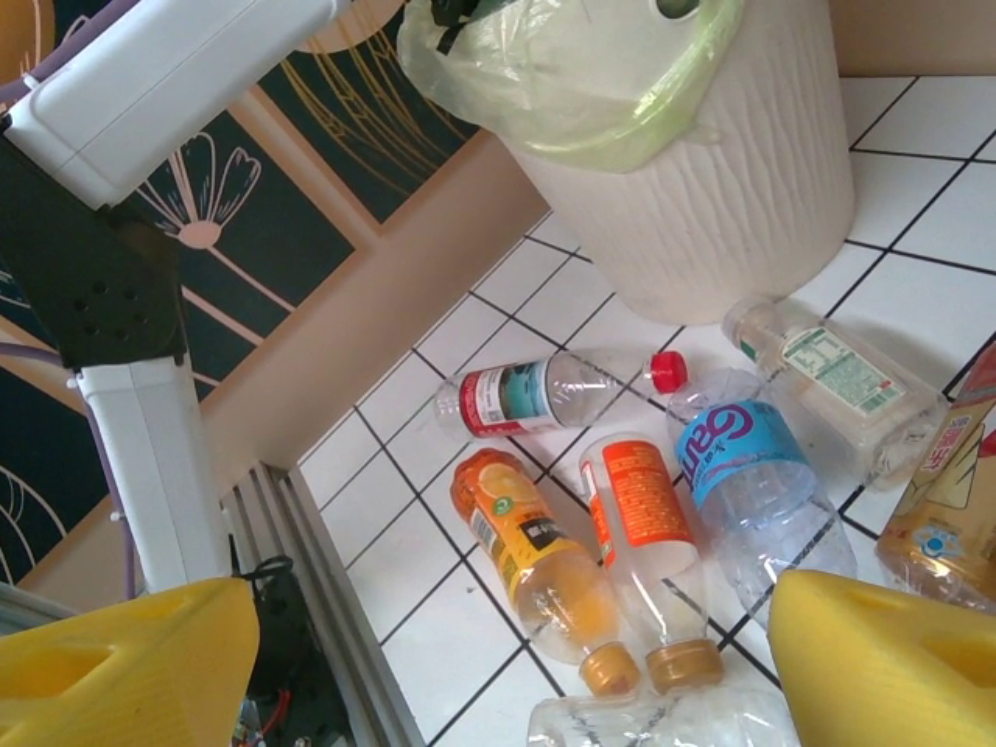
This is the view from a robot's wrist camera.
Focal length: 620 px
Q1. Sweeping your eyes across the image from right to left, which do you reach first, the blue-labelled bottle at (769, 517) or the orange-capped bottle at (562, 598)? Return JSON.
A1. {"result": "the blue-labelled bottle"}

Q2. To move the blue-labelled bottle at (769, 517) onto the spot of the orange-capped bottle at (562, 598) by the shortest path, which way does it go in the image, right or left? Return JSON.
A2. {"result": "left"}

